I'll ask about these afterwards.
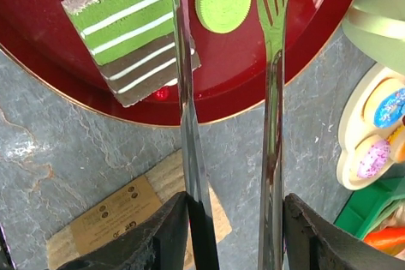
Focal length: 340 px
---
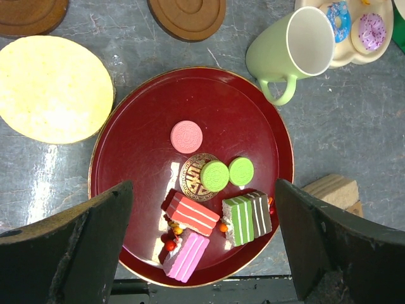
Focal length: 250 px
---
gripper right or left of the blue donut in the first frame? left
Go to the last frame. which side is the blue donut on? right
